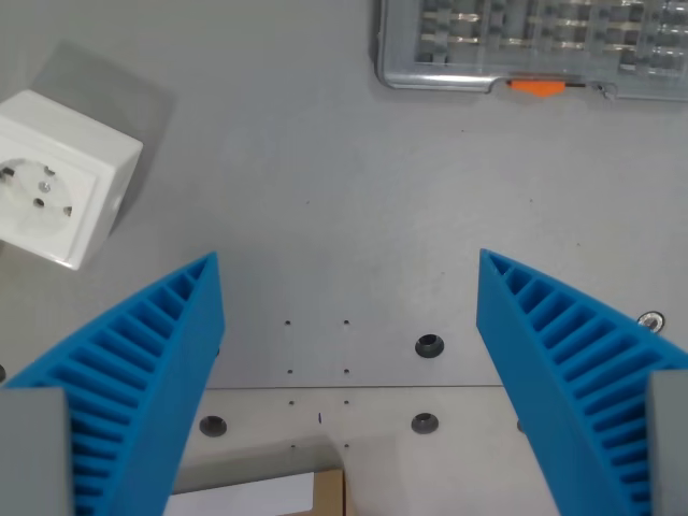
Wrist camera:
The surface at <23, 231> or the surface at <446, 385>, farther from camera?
the surface at <446, 385>

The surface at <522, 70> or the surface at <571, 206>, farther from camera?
the surface at <571, 206>

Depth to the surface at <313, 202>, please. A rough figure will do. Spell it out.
thirty-six centimetres

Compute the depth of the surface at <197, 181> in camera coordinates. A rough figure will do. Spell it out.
thirty-six centimetres

